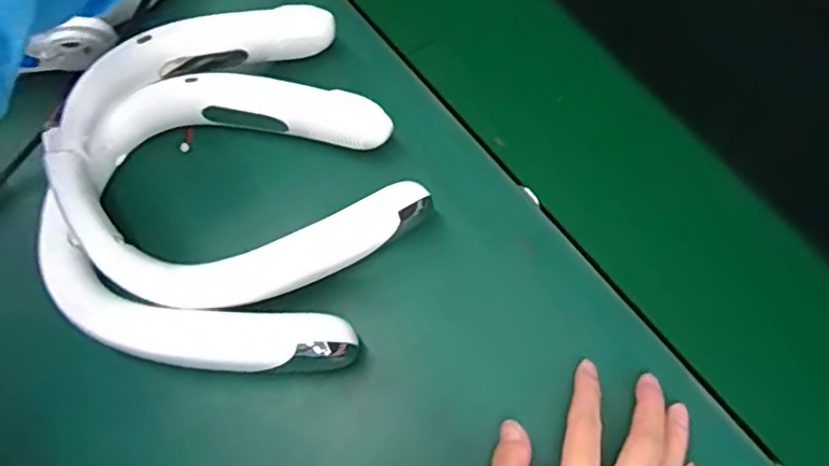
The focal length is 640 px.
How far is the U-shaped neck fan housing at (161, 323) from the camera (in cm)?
41.0
